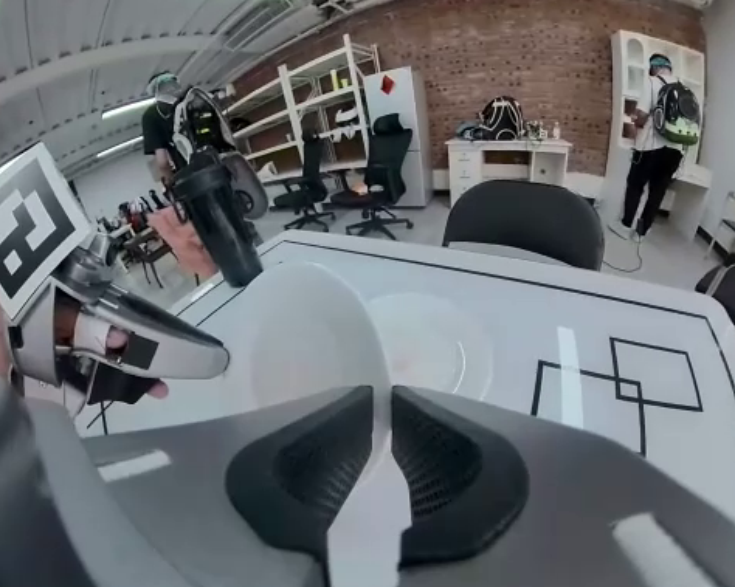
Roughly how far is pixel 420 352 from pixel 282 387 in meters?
0.120

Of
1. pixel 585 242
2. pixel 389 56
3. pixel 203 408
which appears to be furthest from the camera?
pixel 389 56

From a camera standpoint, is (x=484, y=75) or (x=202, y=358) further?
(x=484, y=75)

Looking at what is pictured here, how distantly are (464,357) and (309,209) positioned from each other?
301.8 centimetres

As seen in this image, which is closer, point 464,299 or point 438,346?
point 438,346

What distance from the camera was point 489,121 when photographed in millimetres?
1643

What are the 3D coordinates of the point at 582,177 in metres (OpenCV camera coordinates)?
(2.338, -1.227, 1.784)

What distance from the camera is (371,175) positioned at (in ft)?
6.421

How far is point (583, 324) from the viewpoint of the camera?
0.180 metres

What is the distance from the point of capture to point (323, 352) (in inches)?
5.62

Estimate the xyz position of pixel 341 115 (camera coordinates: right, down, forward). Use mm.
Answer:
(-314, -1971, 2188)

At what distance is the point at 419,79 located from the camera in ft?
5.997

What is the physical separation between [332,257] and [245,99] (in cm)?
374.7

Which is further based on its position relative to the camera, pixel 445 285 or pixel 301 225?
pixel 301 225

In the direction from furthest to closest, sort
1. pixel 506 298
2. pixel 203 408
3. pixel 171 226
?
pixel 171 226
pixel 506 298
pixel 203 408

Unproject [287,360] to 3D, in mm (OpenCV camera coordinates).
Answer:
(-52, 44, 150)

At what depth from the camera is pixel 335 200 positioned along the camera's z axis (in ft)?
6.256

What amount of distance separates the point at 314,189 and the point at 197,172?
2387mm

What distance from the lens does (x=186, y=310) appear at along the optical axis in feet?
1.161

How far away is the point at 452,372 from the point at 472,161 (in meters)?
2.431

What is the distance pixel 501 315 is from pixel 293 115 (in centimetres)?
323.9

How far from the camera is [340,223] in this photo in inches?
104.34

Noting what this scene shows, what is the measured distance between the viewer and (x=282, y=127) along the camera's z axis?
301.2 cm
